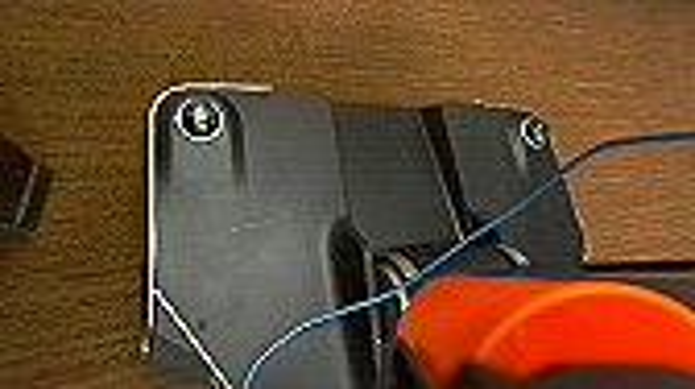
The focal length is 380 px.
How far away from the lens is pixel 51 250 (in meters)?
0.484

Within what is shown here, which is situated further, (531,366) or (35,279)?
(35,279)

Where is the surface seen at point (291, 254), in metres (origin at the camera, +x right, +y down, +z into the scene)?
(-0.065, 0.070, 0.439)

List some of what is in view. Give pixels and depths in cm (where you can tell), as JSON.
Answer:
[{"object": "orange bowl", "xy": [548, 324], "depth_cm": 14.7}, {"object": "thin blue cable", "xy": [469, 242]}]

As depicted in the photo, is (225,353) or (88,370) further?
(88,370)

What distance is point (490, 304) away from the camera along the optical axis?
128 mm

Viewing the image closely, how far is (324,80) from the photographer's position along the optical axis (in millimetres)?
681

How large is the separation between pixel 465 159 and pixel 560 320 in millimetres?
469

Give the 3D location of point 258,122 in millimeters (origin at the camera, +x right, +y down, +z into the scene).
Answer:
(-114, -93, 482)

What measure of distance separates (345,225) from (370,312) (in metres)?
0.114

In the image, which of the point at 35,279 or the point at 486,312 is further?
the point at 35,279

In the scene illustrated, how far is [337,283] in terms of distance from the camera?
442mm

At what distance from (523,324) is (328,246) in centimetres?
32.7

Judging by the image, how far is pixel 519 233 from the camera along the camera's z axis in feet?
1.924

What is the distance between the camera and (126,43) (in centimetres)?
59.5

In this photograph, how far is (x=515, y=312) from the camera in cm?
11.6

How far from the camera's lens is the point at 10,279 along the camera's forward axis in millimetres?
467

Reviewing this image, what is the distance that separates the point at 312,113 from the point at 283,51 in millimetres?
286
